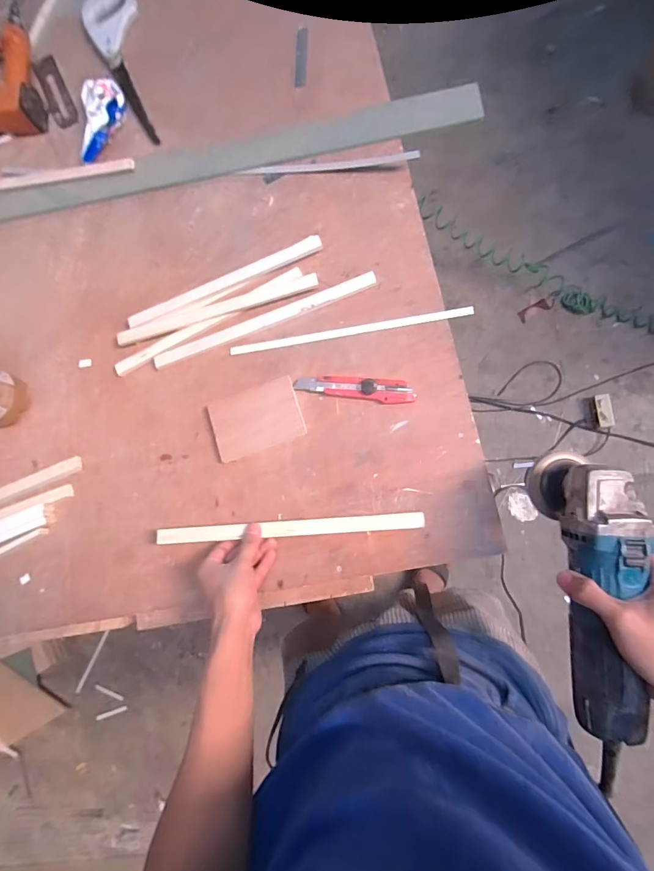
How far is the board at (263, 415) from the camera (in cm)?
59.3
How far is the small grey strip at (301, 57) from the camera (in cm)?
69.7
